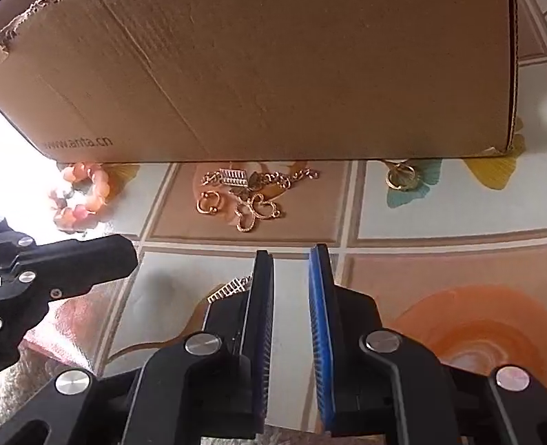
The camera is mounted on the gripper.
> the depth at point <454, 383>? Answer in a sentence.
The z-distance from the camera to point <454, 383> is 7.4cm.
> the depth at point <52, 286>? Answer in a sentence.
The z-distance from the camera to point <52, 286> is 15.3cm.
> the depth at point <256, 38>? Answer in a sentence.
The z-distance from the camera to point <256, 38> is 13.2cm.
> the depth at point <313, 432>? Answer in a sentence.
The z-distance from the camera to point <313, 432> is 12.7cm.
